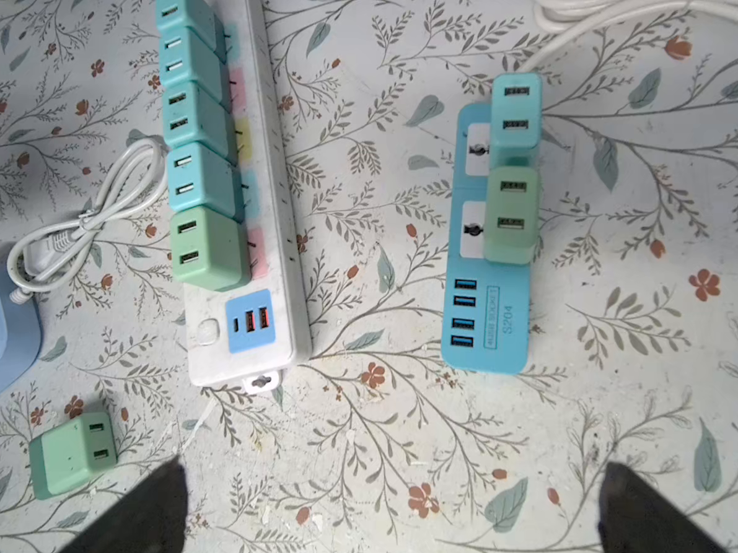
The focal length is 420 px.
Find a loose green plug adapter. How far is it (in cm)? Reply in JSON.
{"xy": [73, 451], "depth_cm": 30.1}
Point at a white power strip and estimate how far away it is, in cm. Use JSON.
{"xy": [271, 246], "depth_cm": 28.5}
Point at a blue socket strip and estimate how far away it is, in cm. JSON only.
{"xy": [488, 330], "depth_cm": 24.0}
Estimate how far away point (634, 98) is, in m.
0.28
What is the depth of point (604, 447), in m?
0.24
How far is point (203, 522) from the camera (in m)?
0.28
